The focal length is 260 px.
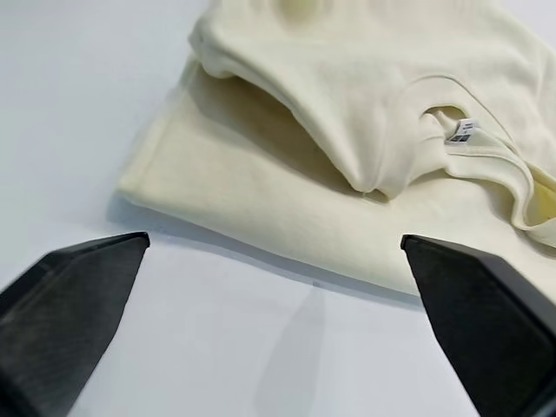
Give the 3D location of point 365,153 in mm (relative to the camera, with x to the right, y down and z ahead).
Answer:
(39, -31, 118)

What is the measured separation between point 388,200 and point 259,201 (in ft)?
0.209

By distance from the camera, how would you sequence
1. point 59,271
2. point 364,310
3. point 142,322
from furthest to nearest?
1. point 364,310
2. point 142,322
3. point 59,271

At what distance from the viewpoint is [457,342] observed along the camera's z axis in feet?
0.224

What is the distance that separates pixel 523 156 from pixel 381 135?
13.6 centimetres

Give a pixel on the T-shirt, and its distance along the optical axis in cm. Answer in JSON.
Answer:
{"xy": [365, 148], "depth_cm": 11.8}

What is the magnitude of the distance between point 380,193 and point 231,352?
10.0 cm

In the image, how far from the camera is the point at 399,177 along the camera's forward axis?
0.127m

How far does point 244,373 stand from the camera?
111 mm

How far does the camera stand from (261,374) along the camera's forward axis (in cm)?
11.3

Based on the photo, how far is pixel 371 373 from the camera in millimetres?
130

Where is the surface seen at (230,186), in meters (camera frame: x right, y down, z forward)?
(-0.020, -0.016, 0.111)

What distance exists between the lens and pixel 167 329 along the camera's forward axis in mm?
104

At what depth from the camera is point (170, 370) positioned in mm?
102

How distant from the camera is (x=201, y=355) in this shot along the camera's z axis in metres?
0.106

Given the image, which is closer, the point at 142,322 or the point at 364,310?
the point at 142,322

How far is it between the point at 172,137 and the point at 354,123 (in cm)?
7.9

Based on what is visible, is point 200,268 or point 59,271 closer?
point 59,271
